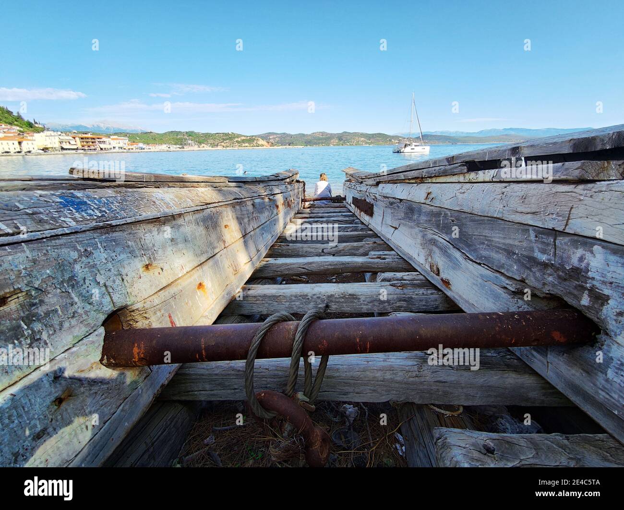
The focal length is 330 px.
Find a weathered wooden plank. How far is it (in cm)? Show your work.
Position in the image: (378, 380)
Edges: (172, 380), (568, 402)
Span in pixels = √((568 − 172)² + (402 − 380)²) = 397 px
Real span ≈ 98.1 cm
Depth = focal length × real span / span in pixels = 330 × 98.1 / 397 = 81.5 cm
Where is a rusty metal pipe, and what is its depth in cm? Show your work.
Position in the image: (347, 336)
Edges: (103, 347), (594, 325)
Span in pixels = √((594 − 103)² + (347 − 325)²) = 491 px
Real span ≈ 101.9 cm
Depth = focal length × real span / span in pixels = 330 × 101.9 / 491 = 68.5 cm
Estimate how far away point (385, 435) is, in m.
0.906
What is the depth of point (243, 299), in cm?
115.4
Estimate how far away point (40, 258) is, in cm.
55.9
